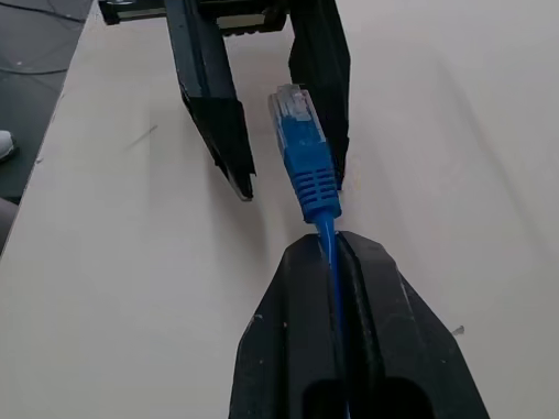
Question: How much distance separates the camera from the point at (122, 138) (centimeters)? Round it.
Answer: 20

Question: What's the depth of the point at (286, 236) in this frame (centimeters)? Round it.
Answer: 18

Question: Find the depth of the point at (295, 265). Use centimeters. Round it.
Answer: 8

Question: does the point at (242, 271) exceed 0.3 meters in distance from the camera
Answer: nope

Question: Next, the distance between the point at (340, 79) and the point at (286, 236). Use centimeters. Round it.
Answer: 7

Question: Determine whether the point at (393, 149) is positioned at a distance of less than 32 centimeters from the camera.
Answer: yep

